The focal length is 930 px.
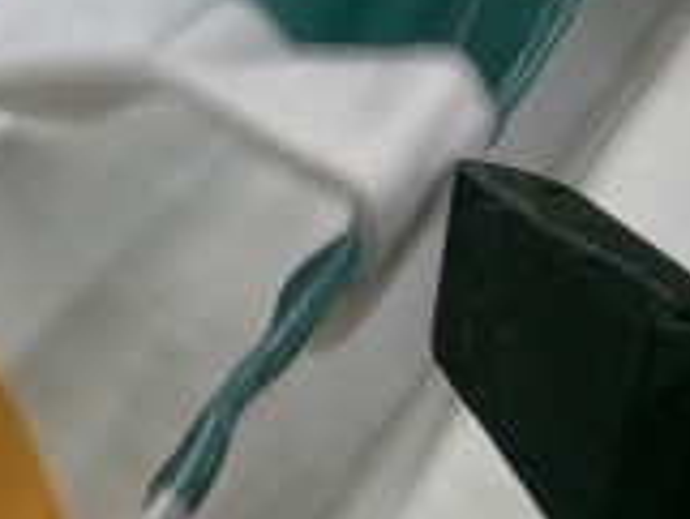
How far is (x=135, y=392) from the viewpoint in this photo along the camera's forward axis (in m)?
0.227

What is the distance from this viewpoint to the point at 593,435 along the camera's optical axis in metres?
0.088

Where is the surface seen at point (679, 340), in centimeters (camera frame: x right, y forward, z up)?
(2.6, 8.2, -0.6)

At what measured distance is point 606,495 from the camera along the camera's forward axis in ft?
0.288

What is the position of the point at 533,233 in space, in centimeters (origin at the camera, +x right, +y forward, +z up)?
(1.7, 9.7, 0.3)

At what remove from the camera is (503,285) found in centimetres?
10.1

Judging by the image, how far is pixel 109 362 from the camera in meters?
0.229

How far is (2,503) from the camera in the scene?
0.202 metres

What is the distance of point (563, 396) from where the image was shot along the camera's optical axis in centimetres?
9.2

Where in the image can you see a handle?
(75, 75)

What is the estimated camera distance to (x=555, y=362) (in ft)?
0.307
